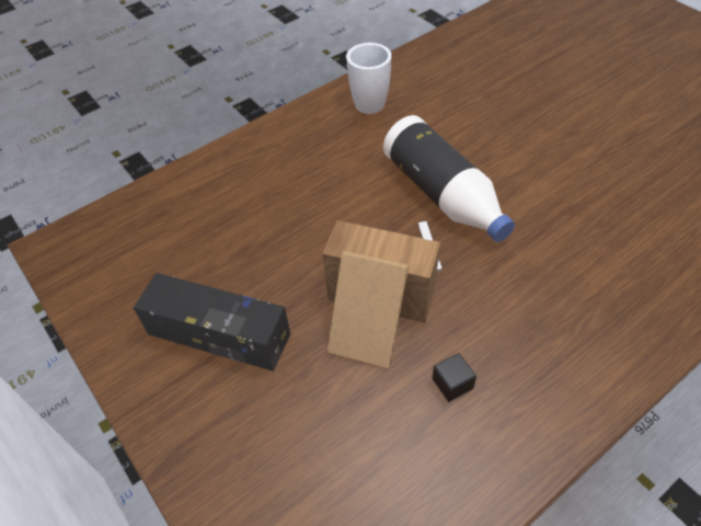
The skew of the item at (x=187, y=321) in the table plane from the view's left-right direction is 19 degrees.
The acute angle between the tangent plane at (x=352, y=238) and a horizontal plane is 0 degrees.
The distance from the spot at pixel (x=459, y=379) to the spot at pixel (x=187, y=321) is 0.275 m.
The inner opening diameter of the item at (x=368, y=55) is 0.052 m.
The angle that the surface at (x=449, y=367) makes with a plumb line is 90 degrees.
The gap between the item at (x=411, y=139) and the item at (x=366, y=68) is 0.087 m.
